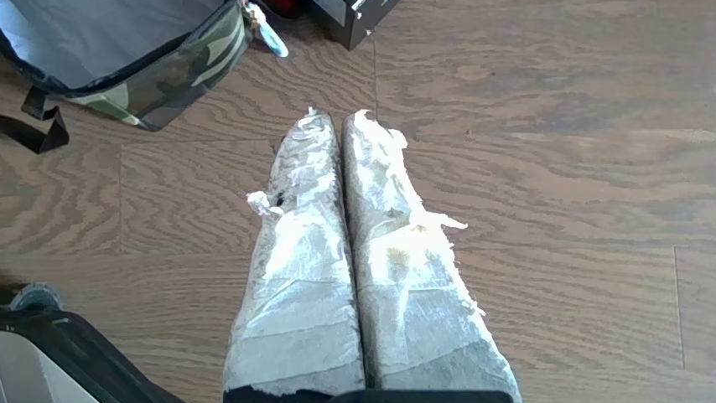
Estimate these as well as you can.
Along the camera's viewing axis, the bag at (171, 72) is 473 mm out.
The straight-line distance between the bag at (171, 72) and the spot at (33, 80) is 122 mm.
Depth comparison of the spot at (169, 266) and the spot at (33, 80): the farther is the spot at (169, 266).
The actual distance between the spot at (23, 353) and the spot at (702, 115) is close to 694 mm.
